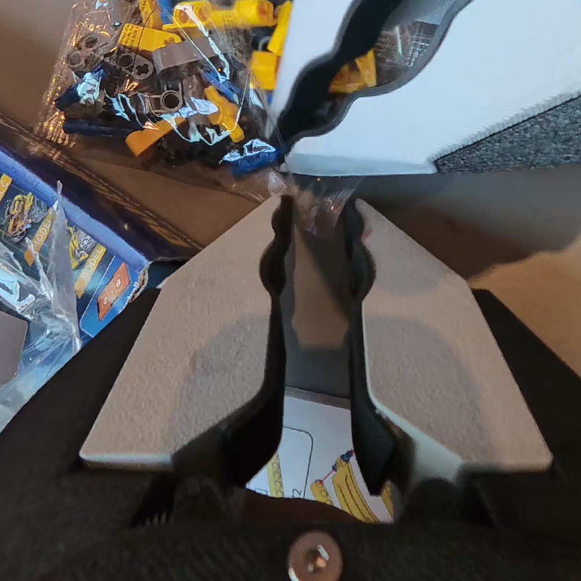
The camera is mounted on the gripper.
Prompt: Does point (375, 53) appear closer to the camera than point (421, 383) in this picture? Write 1 for yes and 0 for no.
Response: 0

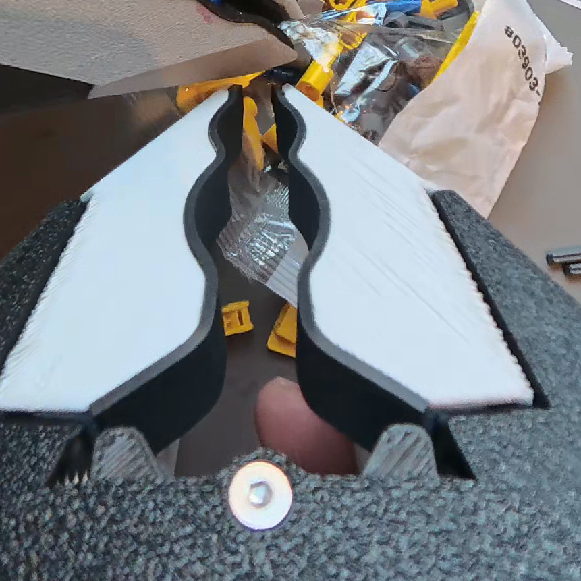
Prompt: Does point (370, 187) appear closer to the camera than point (214, 504) in this picture? Write 1 for yes and 0 for no.
Response: 0

